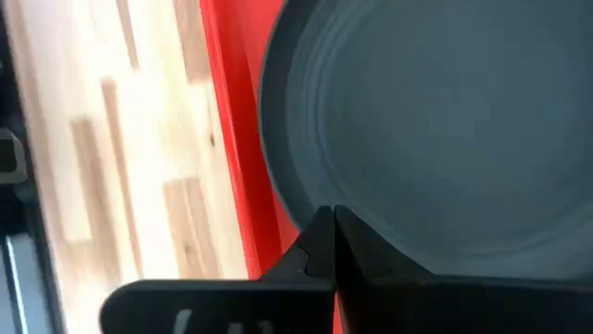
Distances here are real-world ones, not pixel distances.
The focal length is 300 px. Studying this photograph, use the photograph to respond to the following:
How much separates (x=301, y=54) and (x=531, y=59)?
0.439ft

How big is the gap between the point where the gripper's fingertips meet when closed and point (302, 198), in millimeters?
90

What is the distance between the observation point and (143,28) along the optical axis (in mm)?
251

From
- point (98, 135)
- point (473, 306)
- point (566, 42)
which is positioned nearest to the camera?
point (473, 306)

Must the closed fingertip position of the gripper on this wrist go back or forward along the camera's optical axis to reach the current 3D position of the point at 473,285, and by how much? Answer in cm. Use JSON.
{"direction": "back", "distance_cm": 7.4}

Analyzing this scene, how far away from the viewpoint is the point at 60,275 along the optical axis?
11.34 inches

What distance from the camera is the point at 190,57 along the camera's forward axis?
241 mm

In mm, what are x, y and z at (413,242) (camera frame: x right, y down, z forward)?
(70, 45, 188)

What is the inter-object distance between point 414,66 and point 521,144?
0.078 metres

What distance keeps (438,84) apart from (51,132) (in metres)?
0.337

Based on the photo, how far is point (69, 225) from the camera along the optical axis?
282 mm

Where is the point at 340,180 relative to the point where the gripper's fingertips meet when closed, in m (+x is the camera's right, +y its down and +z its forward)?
(0.016, -0.012, 0.091)

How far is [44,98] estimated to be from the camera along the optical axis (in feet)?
0.926

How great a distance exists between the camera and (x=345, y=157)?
20.0 cm

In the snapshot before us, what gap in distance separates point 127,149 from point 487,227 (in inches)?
11.05

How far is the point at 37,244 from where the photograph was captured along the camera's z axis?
0.293m

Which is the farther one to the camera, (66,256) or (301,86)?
(66,256)

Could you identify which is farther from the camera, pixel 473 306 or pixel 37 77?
pixel 37 77

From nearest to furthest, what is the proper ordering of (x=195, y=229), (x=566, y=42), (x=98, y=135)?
(x=566, y=42)
(x=195, y=229)
(x=98, y=135)

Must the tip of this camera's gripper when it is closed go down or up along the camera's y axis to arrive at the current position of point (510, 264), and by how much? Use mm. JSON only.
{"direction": "down", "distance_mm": 36}

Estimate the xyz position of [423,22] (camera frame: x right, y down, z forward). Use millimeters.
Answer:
(75, -90, 183)

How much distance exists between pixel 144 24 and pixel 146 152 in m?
0.108

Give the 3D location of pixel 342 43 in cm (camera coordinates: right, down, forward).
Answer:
(2.6, -8.1, 19.2)

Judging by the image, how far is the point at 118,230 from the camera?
10.52 inches

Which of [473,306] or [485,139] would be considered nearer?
[473,306]

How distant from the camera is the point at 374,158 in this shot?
196 millimetres

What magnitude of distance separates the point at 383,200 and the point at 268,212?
3.25 inches
